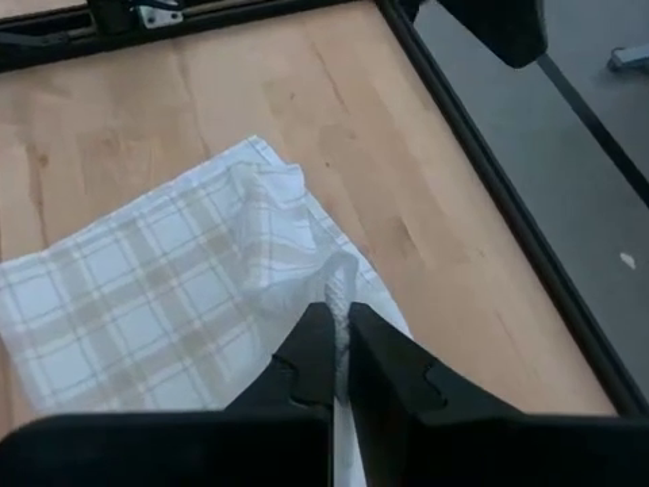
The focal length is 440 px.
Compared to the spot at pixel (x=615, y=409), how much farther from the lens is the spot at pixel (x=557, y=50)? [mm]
That's about 1523 mm.
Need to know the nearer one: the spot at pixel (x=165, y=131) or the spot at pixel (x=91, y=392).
It's the spot at pixel (x=91, y=392).
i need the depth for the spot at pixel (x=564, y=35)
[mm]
Roughly 2009 mm.
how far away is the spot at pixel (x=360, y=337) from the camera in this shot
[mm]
It's roughly 86 mm from the lens.
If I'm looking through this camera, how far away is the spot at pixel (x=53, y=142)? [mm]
The depth is 505 mm.
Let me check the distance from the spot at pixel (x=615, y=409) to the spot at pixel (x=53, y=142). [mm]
Just about 673 mm.
